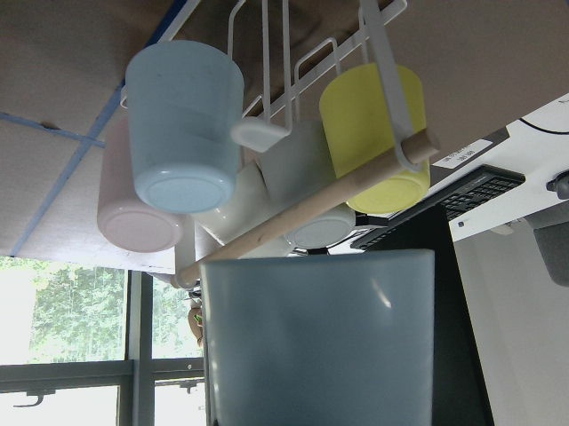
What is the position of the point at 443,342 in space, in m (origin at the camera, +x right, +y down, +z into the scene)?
(0.219, 0.181, 0.570)

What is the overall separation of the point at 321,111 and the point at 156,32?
0.482ft

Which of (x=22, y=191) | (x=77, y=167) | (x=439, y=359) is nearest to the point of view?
(x=77, y=167)

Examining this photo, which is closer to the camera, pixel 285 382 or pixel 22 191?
pixel 285 382

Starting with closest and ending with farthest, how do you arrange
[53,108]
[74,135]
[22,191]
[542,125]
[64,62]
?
[64,62]
[53,108]
[74,135]
[22,191]
[542,125]

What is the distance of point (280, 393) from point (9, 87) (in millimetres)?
375

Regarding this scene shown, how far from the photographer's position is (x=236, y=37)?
337mm

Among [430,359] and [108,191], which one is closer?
[430,359]

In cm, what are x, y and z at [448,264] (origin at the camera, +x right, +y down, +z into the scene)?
(23.4, 7.7, 58.9)

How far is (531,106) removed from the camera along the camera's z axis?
476 millimetres

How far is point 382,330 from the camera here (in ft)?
0.380

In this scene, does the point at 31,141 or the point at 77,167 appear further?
the point at 77,167

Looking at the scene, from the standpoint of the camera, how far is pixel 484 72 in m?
0.413

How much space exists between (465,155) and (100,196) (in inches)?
21.74

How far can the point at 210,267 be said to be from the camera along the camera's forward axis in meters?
0.127

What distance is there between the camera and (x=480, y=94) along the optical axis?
445mm

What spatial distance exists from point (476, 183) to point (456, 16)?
57.1 centimetres

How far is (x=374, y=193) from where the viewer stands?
262 mm

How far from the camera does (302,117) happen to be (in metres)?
0.441

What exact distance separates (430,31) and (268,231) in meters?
0.235

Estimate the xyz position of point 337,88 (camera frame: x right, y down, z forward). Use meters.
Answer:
(0.035, -0.084, 0.280)

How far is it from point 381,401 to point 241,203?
232 millimetres

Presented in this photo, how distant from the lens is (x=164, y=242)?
28.6 cm
